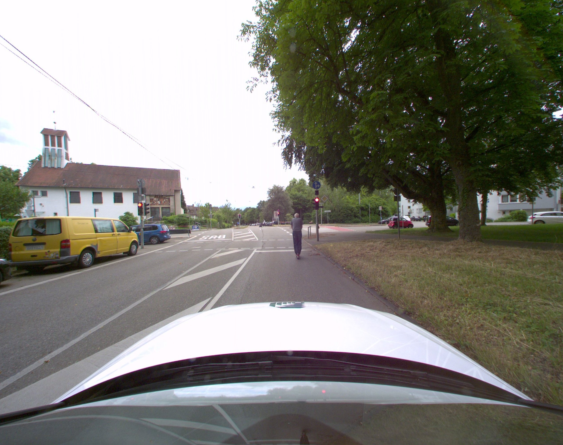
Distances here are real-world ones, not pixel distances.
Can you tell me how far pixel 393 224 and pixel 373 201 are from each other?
19.8 m

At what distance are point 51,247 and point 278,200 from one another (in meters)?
48.8

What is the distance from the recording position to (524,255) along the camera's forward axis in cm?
525

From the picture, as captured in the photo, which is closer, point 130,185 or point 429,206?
point 429,206

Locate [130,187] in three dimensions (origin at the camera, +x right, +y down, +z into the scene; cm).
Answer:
(-3092, -710, 4431)

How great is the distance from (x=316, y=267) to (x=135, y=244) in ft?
32.4

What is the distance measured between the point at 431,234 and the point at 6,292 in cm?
1874

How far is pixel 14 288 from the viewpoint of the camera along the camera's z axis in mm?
5844

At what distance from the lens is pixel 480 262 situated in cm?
488

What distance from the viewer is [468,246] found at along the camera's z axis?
6.89 meters

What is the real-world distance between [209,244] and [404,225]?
24.0 meters

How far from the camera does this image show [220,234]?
974 inches

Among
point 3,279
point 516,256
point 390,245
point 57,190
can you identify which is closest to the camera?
point 516,256

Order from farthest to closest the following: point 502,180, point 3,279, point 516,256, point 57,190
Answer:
point 57,190, point 502,180, point 3,279, point 516,256

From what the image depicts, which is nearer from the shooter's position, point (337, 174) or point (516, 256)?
point (516, 256)

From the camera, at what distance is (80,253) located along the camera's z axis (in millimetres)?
7925

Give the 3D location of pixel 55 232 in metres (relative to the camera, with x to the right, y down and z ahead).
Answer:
(-7.86, 0.34, 7.57)

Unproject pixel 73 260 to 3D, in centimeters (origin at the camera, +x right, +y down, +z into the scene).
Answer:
(-732, 131, 768)

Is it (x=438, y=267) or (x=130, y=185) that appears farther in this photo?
(x=130, y=185)

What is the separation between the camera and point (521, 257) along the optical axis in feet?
16.6

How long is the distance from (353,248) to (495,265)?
4.57m

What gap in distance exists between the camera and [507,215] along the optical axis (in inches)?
1269

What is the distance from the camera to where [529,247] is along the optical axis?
6.84m
